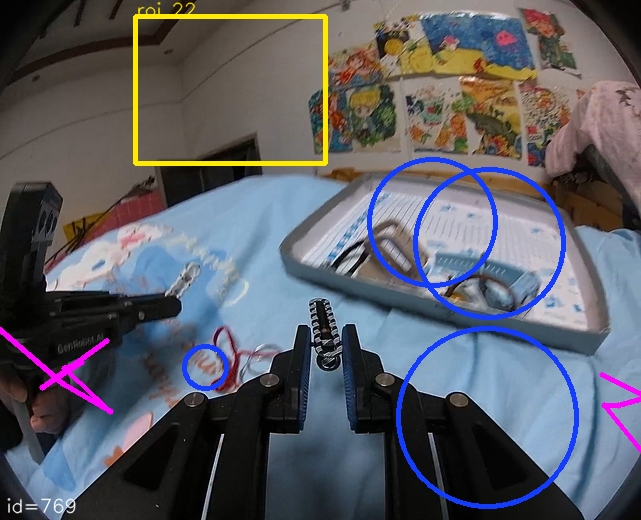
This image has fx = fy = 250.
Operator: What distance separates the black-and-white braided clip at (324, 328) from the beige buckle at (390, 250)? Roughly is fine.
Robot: 12 centimeters
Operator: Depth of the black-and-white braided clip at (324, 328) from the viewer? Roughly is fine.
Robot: 12 centimeters
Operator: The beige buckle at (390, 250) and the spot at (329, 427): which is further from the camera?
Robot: the beige buckle at (390, 250)
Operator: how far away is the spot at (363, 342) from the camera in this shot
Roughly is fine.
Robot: 19 centimeters
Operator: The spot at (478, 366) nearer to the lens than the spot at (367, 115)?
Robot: yes
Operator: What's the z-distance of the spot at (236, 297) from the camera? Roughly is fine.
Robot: 25 centimeters
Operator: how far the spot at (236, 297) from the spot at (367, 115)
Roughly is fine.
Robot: 112 centimeters
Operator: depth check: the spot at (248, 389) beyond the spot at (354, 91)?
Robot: no
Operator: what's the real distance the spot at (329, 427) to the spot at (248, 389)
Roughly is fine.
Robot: 7 centimeters
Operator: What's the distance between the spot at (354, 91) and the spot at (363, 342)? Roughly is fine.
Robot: 123 centimeters
